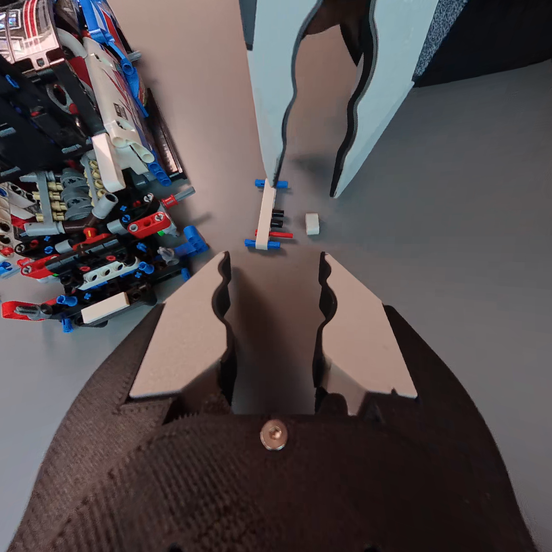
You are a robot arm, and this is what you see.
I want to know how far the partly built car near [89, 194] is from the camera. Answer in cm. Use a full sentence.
From the lens, the partly built car near [89, 194] is about 14.3 centimetres away.
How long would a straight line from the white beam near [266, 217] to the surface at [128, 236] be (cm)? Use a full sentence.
The segment joining the white beam near [266, 217] and the surface at [128, 236] has a length of 8.8 centimetres.
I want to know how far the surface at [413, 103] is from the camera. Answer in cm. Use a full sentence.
In camera coordinates, the surface at [413, 103] has a depth of 18.8 centimetres.
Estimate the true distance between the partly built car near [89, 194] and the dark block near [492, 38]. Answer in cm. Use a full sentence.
The dark block near [492, 38] lies at a distance from the partly built car near [89, 194] of about 31.1 centimetres.
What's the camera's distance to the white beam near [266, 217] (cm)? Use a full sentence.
The distance from the camera to the white beam near [266, 217] is 15.8 centimetres.
